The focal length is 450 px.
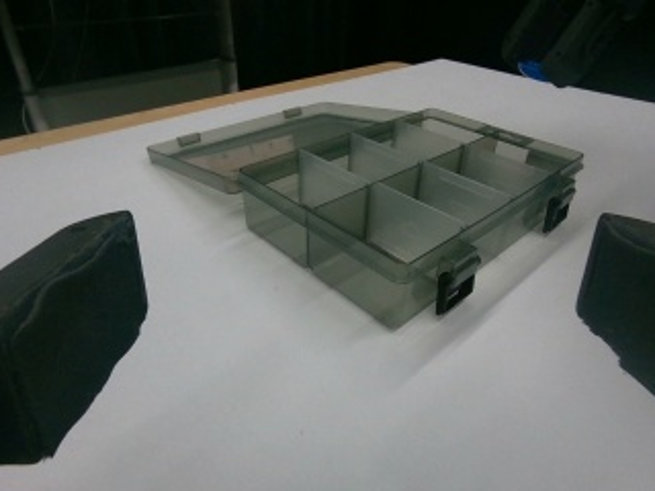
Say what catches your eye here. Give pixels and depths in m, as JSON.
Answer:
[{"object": "box", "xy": [408, 209], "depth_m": 0.239}]

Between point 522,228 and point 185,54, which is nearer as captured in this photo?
point 522,228

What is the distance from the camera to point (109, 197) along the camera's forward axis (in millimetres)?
323

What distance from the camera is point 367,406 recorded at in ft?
0.592

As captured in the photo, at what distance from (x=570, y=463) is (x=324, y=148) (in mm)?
229

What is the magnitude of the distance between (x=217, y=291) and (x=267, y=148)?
192mm

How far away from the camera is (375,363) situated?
0.200 metres

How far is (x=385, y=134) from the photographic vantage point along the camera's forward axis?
1.128 ft

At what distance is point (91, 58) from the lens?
65.75 inches

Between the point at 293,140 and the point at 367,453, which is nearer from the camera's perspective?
the point at 367,453

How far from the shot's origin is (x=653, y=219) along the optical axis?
312mm

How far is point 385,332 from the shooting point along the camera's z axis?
216 mm

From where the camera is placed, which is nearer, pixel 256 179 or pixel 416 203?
pixel 416 203

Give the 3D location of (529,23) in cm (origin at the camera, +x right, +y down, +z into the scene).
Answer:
(11.8, -13.0, 25.7)

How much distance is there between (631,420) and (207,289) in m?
0.203

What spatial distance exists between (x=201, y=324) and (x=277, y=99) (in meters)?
0.383

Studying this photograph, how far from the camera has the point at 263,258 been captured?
264 mm

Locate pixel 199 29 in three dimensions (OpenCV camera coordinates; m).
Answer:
(-0.550, -0.930, 1.907)
